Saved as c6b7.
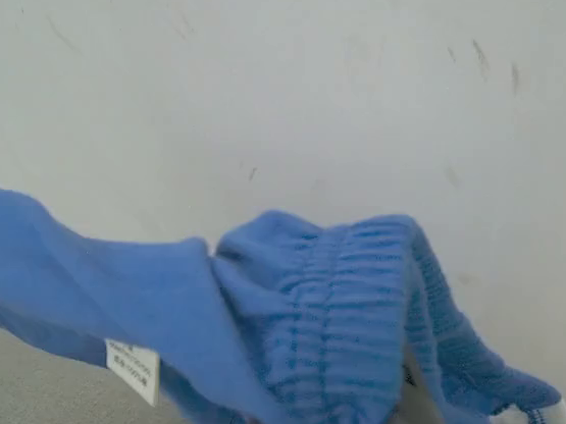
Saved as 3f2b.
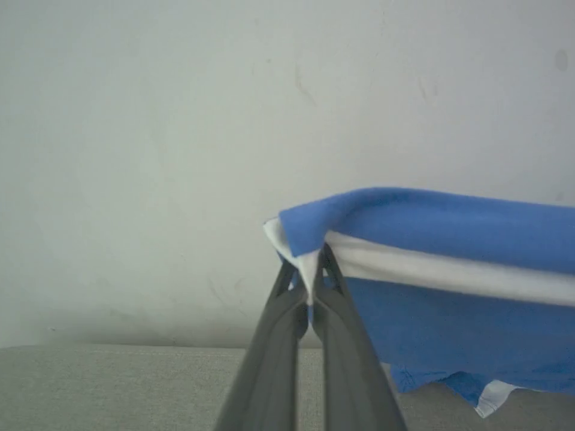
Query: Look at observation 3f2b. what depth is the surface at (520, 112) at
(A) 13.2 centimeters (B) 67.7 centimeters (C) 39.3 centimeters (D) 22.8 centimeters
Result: D
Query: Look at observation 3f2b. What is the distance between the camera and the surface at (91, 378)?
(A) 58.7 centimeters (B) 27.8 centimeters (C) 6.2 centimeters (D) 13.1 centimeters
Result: B
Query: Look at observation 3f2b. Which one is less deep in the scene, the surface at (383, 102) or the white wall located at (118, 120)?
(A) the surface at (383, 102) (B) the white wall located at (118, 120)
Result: A
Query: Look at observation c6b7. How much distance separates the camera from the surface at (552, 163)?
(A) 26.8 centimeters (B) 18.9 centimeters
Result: A
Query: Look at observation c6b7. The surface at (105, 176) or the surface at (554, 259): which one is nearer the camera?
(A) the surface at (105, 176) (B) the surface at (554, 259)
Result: B
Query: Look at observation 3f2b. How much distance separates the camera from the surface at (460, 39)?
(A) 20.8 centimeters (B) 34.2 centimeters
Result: A
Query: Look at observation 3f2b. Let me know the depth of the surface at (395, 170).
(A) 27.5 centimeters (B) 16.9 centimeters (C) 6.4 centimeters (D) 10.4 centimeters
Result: A
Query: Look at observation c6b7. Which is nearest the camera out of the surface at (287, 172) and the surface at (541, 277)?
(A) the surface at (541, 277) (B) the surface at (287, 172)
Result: A
